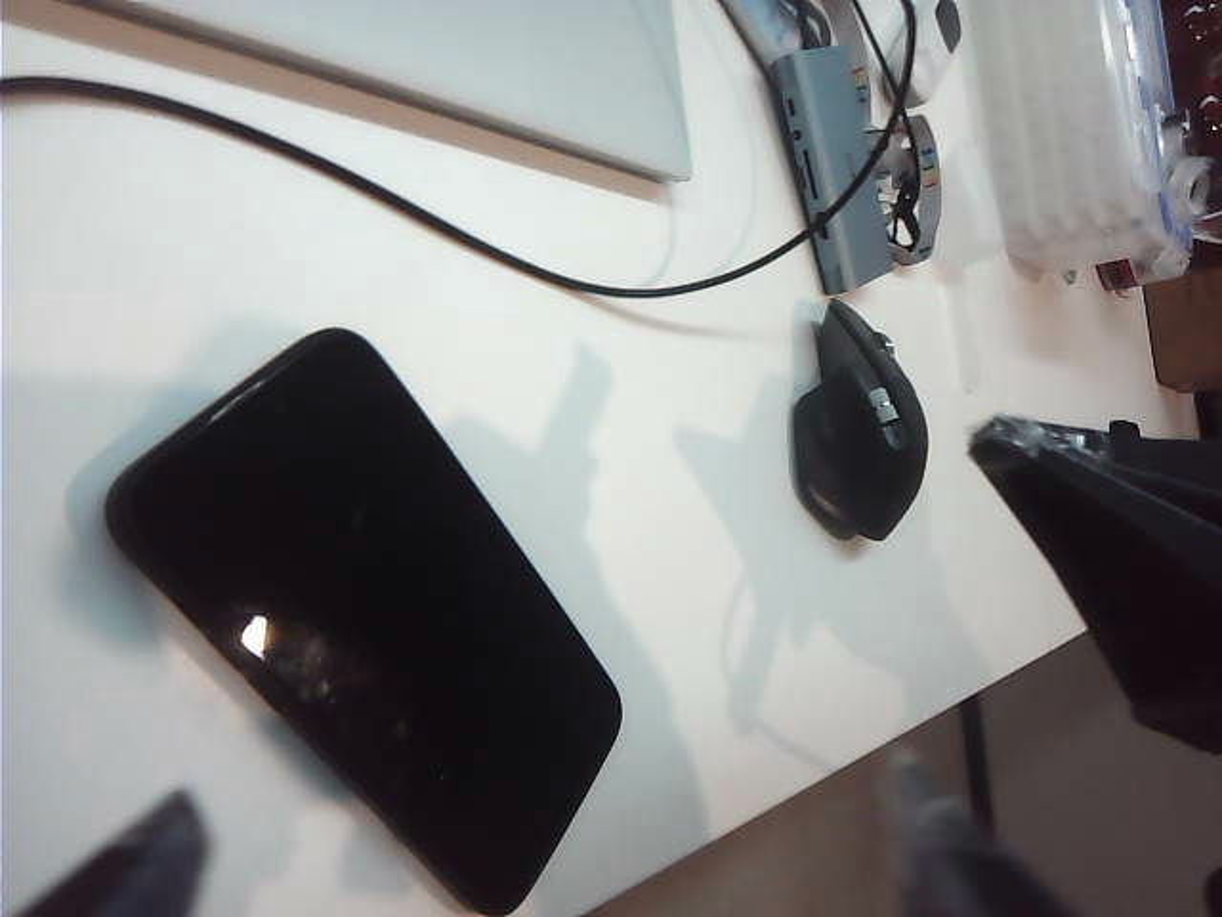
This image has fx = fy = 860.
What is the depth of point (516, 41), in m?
0.295
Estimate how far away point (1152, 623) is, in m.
0.203
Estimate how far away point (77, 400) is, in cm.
19.2
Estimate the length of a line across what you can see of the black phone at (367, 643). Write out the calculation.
Real size: about 8.0 cm
Endpoints: (288, 720), (497, 519)
Size in the image = sqrt((497 - 288)^2 + (720 - 519)^2) = 290 px
